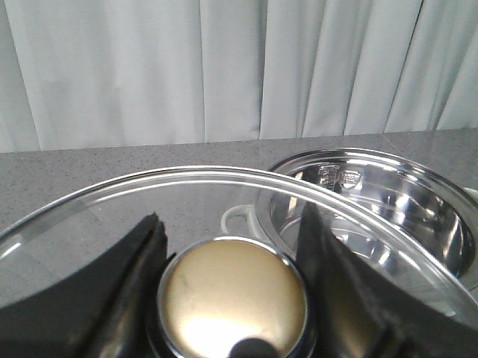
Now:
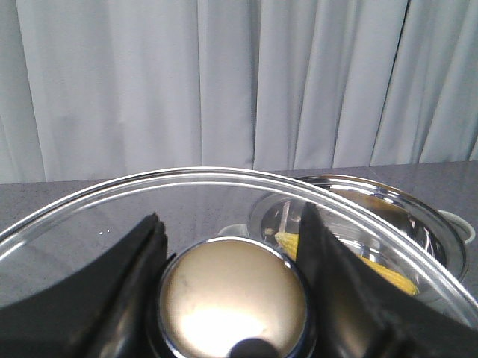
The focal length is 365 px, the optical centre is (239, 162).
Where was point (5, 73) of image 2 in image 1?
out of view
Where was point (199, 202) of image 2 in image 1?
hidden
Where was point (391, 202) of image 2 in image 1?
[416, 180]
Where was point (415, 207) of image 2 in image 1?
[442, 186]
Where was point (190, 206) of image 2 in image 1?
hidden
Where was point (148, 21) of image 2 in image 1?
out of view
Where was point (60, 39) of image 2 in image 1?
out of view
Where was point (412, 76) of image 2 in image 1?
[436, 34]
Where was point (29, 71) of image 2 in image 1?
[14, 31]
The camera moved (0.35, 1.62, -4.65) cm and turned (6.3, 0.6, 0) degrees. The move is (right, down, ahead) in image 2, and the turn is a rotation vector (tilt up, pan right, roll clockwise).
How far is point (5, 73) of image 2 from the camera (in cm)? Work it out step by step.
In image 1: out of view, so can't triangulate
Depth ≈ 64.8 cm
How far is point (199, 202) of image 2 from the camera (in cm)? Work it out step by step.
In image 1: hidden, so can't triangulate
Depth ≈ 62.0 cm
